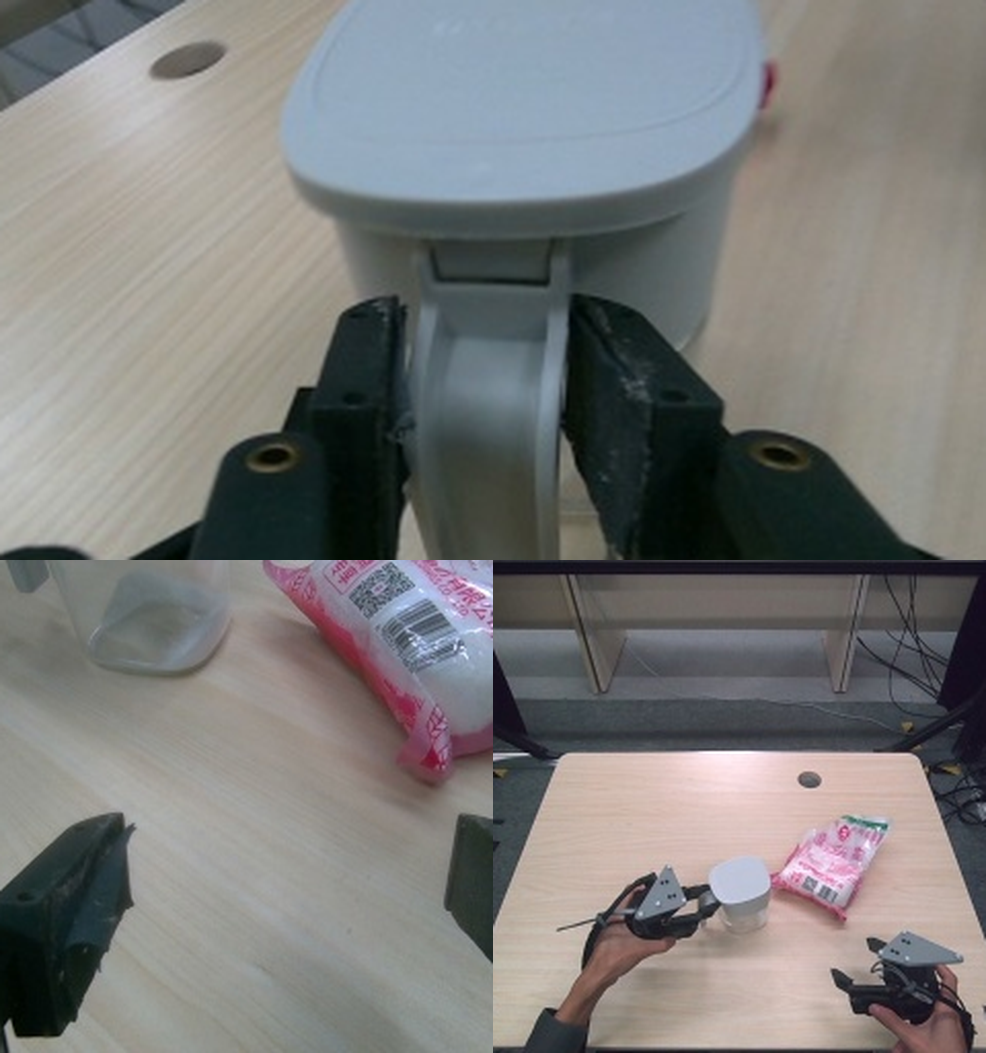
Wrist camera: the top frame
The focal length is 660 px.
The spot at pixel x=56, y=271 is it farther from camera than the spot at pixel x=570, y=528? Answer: Yep.
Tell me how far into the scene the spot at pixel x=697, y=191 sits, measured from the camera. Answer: 84 mm.
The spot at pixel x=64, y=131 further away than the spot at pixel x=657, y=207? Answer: Yep.
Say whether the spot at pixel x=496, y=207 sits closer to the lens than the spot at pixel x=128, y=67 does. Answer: Yep.
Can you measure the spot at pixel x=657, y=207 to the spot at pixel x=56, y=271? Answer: 273 mm.
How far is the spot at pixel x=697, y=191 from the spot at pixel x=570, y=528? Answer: 112 mm.
